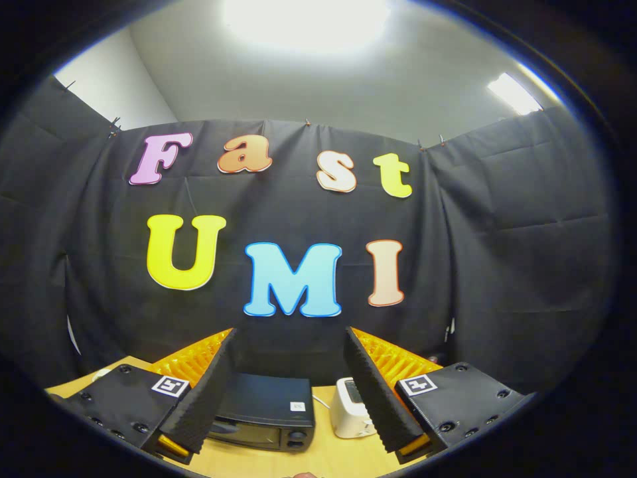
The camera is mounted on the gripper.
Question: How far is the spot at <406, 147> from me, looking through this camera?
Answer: About 116.7 cm

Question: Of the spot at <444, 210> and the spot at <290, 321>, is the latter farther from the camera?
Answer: Nope

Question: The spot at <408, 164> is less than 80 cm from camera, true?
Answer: Nope

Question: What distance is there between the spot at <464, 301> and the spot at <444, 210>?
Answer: About 53.0 cm

